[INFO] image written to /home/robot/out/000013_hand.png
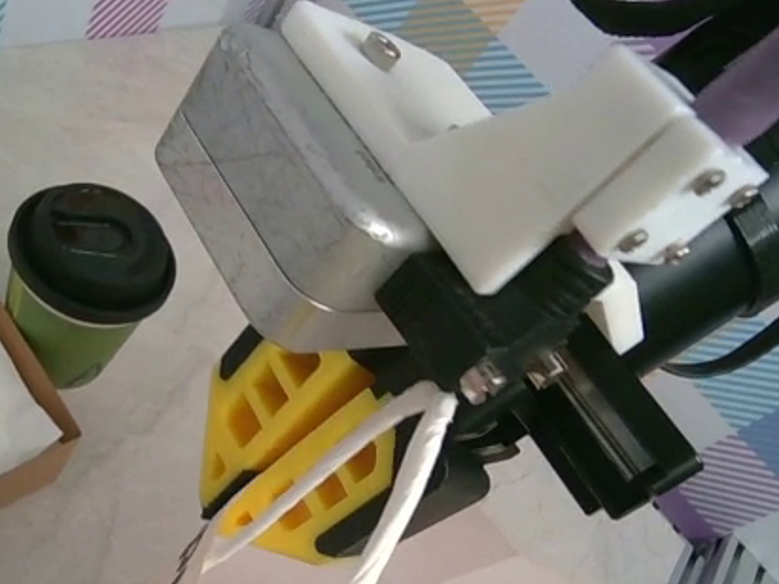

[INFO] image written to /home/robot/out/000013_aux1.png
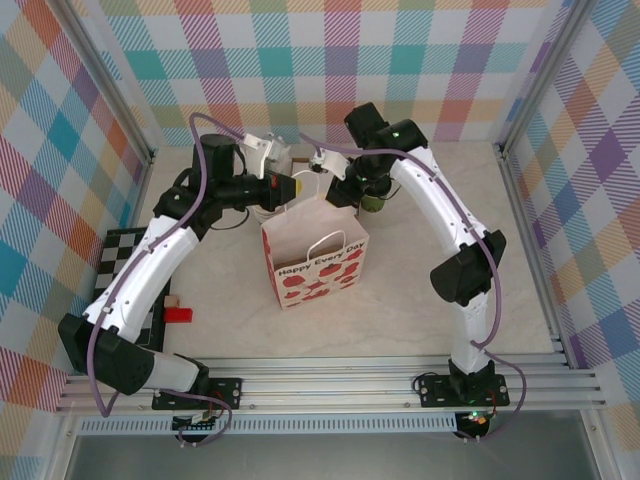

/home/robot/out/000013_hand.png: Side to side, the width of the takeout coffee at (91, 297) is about 0.095 m.
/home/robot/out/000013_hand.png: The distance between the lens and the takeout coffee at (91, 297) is 0.373 m.
